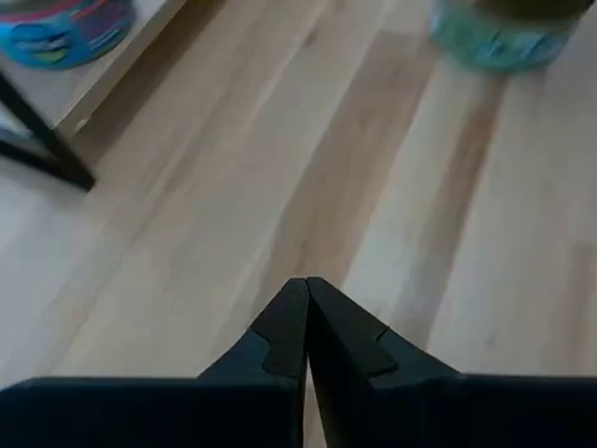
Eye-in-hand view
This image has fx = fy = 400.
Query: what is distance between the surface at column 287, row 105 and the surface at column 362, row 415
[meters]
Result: approximately 0.214m
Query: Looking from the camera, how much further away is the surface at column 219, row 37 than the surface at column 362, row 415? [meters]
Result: approximately 0.220m
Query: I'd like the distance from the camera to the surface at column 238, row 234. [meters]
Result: approximately 0.209m
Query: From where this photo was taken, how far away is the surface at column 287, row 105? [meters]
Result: approximately 0.249m
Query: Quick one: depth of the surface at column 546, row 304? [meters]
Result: approximately 0.186m
